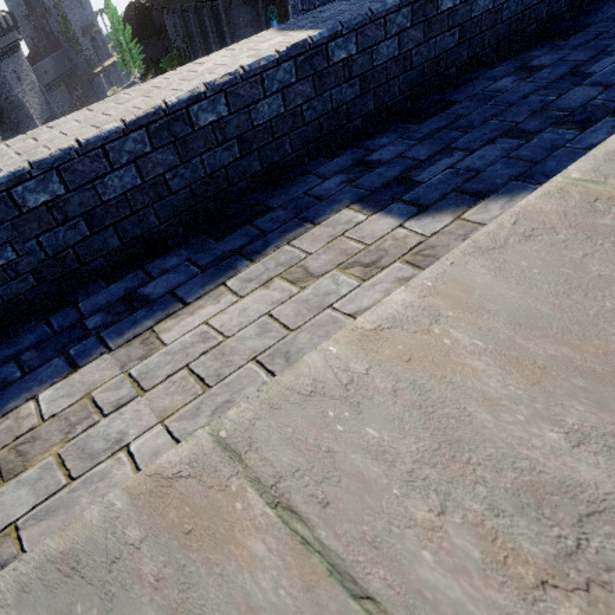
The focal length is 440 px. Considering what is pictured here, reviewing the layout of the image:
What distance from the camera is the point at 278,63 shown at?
4.12 meters

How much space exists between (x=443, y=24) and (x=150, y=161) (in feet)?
11.7

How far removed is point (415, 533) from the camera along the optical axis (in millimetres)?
730

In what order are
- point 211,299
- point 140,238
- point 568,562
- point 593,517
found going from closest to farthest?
point 568,562 → point 593,517 → point 211,299 → point 140,238

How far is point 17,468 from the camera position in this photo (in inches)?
88.5

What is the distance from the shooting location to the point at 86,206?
343cm

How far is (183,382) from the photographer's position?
101 inches

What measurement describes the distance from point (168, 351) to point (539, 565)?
2476 mm

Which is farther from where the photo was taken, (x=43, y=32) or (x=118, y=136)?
(x=43, y=32)

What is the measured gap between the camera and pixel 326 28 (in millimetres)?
4367

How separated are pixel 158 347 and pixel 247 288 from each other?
0.77 meters

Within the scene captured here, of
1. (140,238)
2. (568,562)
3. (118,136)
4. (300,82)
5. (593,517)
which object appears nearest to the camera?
(568,562)

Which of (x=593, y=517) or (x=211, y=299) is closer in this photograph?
(x=593, y=517)

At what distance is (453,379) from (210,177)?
11.7 ft

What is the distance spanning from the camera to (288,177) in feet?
15.0

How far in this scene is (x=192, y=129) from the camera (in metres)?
3.80

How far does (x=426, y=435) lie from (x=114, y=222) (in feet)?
11.3

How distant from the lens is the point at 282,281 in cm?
323

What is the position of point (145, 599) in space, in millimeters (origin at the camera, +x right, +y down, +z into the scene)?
(-279, 502, 684)

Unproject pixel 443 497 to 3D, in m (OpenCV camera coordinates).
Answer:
(0.23, 0.33, 0.77)

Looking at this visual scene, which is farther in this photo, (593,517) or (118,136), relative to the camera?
(118,136)

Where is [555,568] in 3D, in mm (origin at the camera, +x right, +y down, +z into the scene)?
(367, 392, 669)

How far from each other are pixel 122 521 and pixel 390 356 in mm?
683
